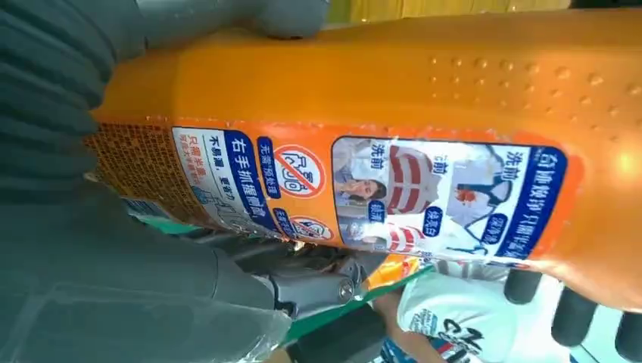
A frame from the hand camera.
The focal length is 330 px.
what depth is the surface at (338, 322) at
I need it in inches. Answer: 31 in
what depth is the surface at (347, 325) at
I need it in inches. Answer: 31 in
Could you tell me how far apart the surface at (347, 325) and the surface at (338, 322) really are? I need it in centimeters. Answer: 2 cm
